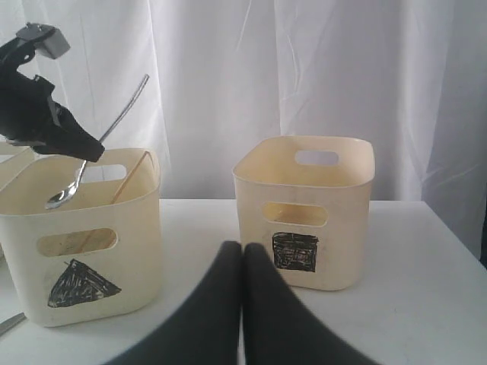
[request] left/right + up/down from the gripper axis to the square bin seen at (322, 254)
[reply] right by 3.9 inches and down by 7.2 inches
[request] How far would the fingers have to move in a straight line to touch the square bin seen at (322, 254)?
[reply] about 14.0 inches
